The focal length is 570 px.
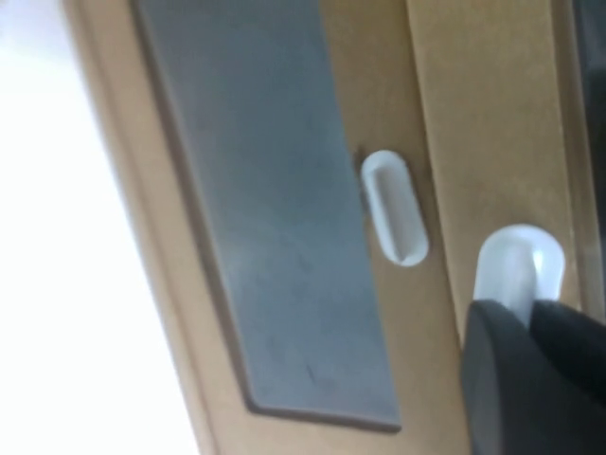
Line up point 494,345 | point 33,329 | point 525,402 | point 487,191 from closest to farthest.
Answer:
point 525,402 < point 494,345 < point 487,191 < point 33,329

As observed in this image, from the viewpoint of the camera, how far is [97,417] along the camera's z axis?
0.808ft

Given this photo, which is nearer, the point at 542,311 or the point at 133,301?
the point at 542,311

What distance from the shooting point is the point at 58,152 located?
0.23 metres

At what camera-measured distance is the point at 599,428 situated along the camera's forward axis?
0.07 metres

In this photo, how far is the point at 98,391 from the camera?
0.25 m

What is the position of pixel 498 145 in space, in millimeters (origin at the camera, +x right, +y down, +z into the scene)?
(43, -19, 121)

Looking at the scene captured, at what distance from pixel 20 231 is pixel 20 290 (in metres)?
0.02

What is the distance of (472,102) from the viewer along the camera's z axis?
0.12 m

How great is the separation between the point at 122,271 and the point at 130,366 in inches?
1.72

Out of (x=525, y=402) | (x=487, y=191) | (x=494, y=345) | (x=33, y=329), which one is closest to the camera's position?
(x=525, y=402)

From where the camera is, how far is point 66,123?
23.8 centimetres

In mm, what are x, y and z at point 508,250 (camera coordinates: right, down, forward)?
(44, 3, 118)

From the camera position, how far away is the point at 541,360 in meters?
0.09

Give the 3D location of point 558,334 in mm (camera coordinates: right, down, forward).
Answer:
(46, 18, 101)

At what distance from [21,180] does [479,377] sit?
187 mm

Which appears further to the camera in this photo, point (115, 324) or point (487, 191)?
point (115, 324)

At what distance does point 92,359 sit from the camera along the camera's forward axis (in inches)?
9.68

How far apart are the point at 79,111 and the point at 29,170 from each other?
0.04 metres

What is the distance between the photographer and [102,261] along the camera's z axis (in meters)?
0.25

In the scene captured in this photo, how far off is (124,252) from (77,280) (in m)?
0.03

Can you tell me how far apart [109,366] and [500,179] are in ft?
0.64

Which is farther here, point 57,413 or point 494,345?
point 57,413
